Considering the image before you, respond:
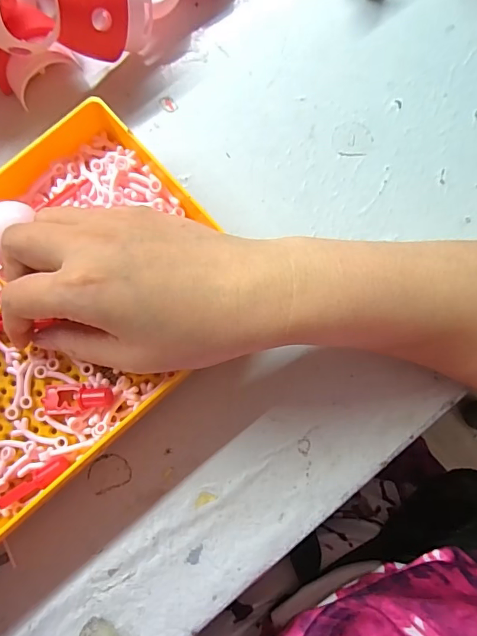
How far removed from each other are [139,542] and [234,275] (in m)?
0.160

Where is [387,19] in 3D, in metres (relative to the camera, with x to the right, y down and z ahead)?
(0.097, -0.194, 0.311)

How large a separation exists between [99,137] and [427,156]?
20.2 centimetres

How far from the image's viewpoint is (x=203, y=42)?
305mm

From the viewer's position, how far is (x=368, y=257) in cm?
20.1

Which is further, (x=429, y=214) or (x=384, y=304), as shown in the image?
(x=429, y=214)

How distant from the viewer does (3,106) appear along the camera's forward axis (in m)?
0.289

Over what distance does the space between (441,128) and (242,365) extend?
19.7 centimetres

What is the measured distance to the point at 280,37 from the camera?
306mm

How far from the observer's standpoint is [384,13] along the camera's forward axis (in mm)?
312

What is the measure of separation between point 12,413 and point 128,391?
0.213 feet

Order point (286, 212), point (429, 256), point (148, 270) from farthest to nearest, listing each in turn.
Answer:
point (286, 212) > point (429, 256) > point (148, 270)

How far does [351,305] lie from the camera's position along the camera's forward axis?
0.193 m

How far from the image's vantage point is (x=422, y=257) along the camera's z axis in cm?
20.6

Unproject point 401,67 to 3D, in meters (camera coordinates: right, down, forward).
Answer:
(0.104, -0.160, 0.303)

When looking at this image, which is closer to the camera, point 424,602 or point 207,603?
point 424,602

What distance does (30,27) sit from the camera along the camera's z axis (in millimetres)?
271

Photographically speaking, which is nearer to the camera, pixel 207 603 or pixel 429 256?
pixel 429 256

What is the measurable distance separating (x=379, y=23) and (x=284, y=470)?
0.293 meters

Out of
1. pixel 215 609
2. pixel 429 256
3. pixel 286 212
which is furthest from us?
pixel 286 212

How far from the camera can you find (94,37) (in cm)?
26.3

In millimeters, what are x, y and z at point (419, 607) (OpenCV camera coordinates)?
(84, 134, 200)

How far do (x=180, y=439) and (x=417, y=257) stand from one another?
0.157 m
